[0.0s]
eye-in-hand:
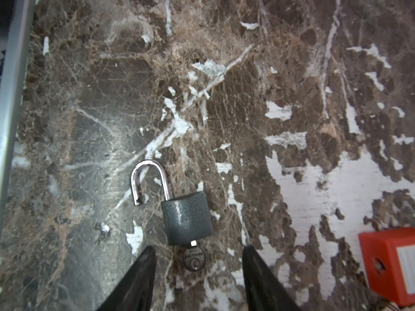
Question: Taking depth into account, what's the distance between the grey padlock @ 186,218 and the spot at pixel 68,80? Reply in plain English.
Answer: Straight-line distance, the grey padlock @ 186,218 to the spot at pixel 68,80: 5.3 in.

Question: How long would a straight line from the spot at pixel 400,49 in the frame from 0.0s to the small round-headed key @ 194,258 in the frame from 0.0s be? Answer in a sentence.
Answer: The Euclidean distance from the spot at pixel 400,49 in the frame from 0.0s to the small round-headed key @ 194,258 in the frame from 0.0s measures 10.5 in.

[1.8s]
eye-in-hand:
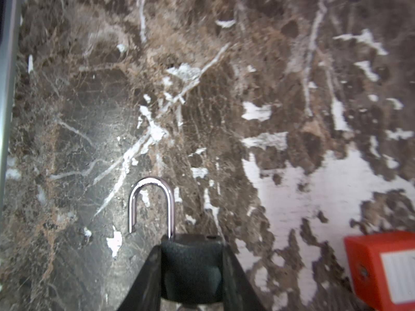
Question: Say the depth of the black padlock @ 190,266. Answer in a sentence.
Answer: The z-distance from the camera to the black padlock @ 190,266 is 3.3 in.

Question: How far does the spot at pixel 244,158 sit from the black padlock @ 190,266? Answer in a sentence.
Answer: The distance from the black padlock @ 190,266 to the spot at pixel 244,158 is 3.4 in.

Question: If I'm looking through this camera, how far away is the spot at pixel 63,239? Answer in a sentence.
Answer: Seen from the camera, the spot at pixel 63,239 lies at a depth of 4.8 in.

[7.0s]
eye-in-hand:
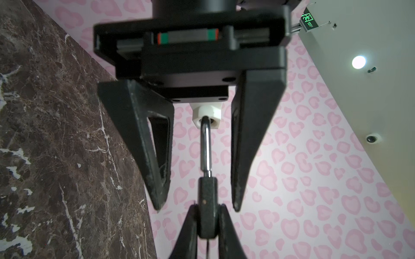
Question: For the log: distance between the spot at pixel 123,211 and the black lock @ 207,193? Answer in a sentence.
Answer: The actual distance between the spot at pixel 123,211 and the black lock @ 207,193 is close to 18.2 in.

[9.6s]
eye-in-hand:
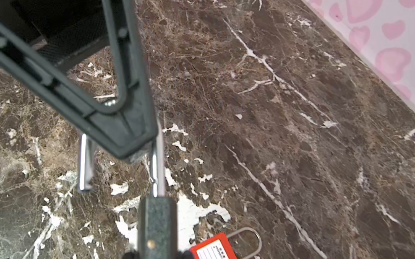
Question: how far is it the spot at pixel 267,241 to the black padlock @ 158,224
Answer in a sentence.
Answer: The distance of the spot at pixel 267,241 from the black padlock @ 158,224 is about 12.5 in.

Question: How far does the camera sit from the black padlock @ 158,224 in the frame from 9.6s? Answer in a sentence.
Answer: Looking through the camera, the black padlock @ 158,224 in the frame from 9.6s is about 3.3 in away.

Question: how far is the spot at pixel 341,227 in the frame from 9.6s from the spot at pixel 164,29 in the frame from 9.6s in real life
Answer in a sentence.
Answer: The 3D distance between the spot at pixel 164,29 in the frame from 9.6s and the spot at pixel 341,227 in the frame from 9.6s comes to 16.1 in.

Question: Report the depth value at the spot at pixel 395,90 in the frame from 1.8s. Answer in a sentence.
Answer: The distance between the lens and the spot at pixel 395,90 in the frame from 1.8s is 6.4 in.

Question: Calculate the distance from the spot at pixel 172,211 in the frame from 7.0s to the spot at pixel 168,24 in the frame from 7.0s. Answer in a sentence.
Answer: In the real scene, the spot at pixel 172,211 in the frame from 7.0s and the spot at pixel 168,24 in the frame from 7.0s are separated by 25.5 in, point to point.

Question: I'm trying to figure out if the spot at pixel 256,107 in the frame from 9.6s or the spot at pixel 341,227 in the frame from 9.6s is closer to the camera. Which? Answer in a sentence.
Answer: The spot at pixel 256,107 in the frame from 9.6s and the spot at pixel 341,227 in the frame from 9.6s differ in depth, and the closer of them is the spot at pixel 341,227 in the frame from 9.6s.

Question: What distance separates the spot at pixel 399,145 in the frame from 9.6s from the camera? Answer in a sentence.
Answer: As far as I can tell, the spot at pixel 399,145 in the frame from 9.6s is 19.5 in from the camera.

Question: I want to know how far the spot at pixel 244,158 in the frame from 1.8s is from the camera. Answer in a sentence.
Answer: In camera coordinates, the spot at pixel 244,158 in the frame from 1.8s has a depth of 5.6 in.

